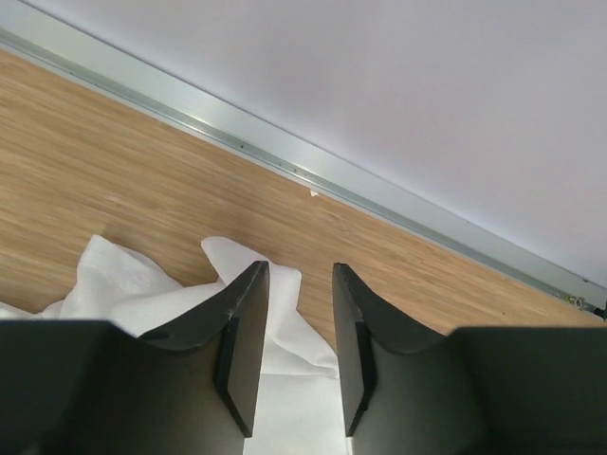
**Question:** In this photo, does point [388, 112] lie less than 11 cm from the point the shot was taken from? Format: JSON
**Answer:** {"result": false}

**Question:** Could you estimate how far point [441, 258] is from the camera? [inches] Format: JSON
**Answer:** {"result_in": 11.7}

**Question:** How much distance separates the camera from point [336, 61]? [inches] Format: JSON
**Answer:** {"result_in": 7.8}

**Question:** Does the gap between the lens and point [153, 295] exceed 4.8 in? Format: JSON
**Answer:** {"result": true}

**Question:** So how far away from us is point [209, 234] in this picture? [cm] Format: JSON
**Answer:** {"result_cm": 23.6}

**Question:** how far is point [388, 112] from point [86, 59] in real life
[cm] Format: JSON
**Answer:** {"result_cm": 19.0}

